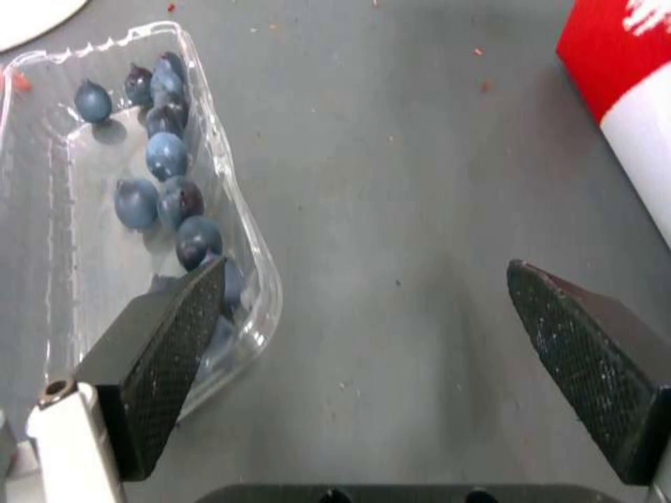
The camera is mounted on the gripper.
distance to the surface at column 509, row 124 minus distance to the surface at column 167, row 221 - 5.7 cm
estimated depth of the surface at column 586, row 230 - 16.7 cm
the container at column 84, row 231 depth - 17.0 cm
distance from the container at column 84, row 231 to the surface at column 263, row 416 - 12.2 cm
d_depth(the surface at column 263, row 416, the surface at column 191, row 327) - 3.3 cm
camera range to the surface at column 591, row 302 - 8.8 cm
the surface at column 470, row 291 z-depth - 15.1 cm
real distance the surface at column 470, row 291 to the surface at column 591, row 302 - 6.4 cm
